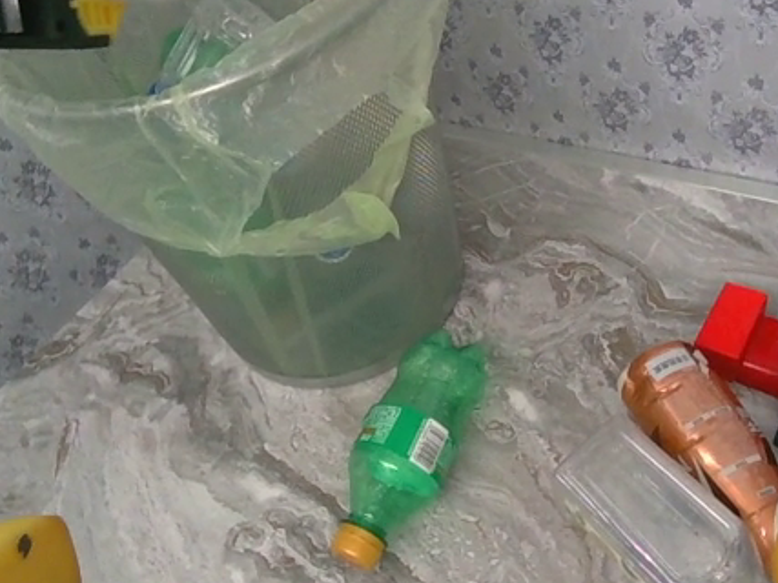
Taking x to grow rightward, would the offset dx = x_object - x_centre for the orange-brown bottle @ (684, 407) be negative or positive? positive
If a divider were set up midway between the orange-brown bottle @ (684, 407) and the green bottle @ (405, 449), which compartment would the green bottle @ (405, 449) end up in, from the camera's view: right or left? left
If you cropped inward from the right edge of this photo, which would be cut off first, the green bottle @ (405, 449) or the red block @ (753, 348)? the red block
